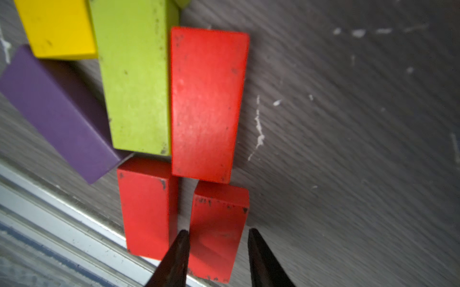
- How would the gripper need to translate, in its own coordinates, for its tips to touch the red block at column 218, row 208, in centimeters?
= left 0.3; up 2.3; back 0.2
